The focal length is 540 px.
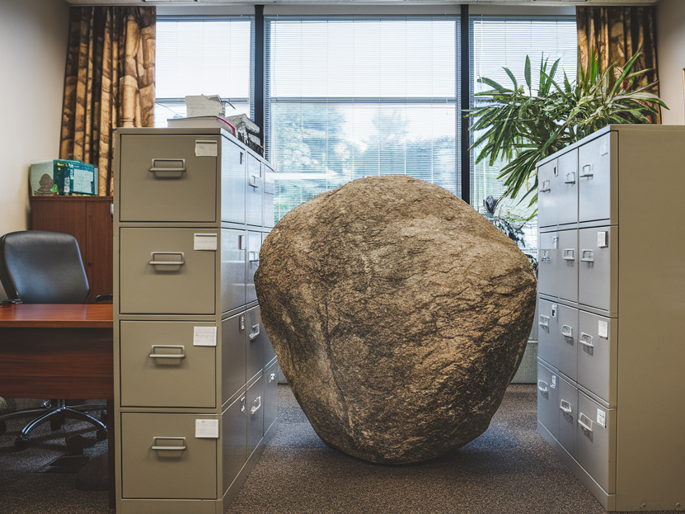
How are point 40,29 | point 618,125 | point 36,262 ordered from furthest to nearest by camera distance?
point 40,29 → point 36,262 → point 618,125

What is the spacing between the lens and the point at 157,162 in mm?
2055

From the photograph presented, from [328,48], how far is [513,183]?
2080 millimetres

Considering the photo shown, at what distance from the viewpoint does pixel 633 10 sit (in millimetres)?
4216

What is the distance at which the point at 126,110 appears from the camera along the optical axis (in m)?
4.50

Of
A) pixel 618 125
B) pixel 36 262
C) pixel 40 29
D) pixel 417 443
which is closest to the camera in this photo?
pixel 618 125

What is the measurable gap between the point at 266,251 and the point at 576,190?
1400mm

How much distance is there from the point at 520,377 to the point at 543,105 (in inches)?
77.2

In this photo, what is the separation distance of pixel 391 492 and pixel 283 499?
1.42 ft

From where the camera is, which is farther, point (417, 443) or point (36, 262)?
point (36, 262)

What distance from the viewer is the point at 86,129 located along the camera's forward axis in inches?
177

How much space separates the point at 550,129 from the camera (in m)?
3.38

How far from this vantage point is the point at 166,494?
2.07 m

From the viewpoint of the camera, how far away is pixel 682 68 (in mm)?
3786

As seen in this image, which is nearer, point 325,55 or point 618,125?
point 618,125

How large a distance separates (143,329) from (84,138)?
300 cm

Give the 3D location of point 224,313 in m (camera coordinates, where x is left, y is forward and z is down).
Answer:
(0.44, 2.11, 0.21)

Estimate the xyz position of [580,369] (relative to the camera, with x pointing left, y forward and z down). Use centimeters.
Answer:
(-102, 223, 48)

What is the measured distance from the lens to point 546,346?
2.66 meters

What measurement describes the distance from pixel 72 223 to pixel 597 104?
3.60 meters

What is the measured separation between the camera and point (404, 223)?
2.27m

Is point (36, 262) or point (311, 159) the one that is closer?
point (36, 262)

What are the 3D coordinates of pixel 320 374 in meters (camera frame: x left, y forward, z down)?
(0.09, 2.42, 0.52)
